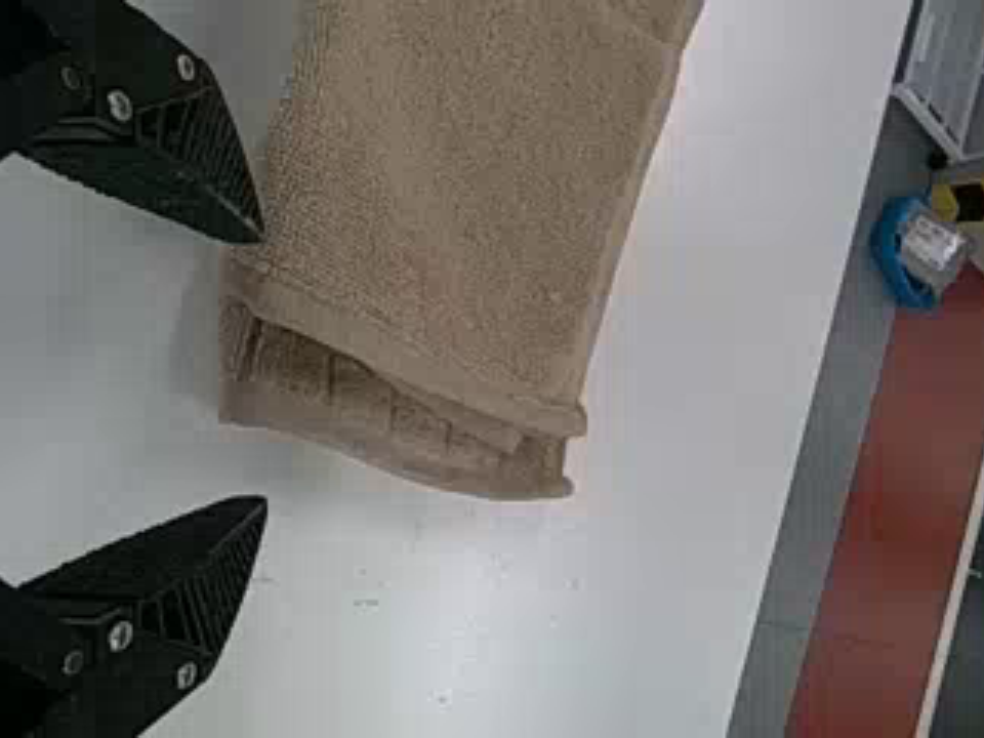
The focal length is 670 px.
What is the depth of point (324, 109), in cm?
22.8
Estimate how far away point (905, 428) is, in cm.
210.4
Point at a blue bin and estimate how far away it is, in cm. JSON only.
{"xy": [893, 287], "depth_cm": 196.7}
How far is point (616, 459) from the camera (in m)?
0.35
